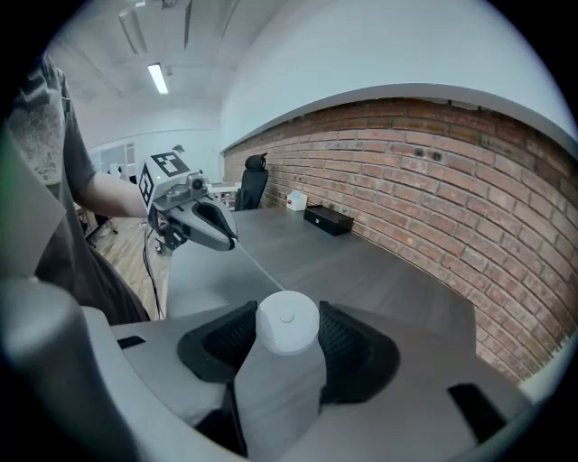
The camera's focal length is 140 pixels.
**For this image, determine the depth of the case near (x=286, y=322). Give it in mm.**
Approx. 89 millimeters

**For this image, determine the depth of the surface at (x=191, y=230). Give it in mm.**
Approx. 168 millimeters

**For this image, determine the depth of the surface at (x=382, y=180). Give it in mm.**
Approx. 527 millimeters

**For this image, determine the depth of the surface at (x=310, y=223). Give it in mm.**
Approx. 762 millimeters

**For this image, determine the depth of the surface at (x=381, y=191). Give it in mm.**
Approx. 542 millimeters

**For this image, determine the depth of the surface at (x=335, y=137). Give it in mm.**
Approx. 672 millimeters

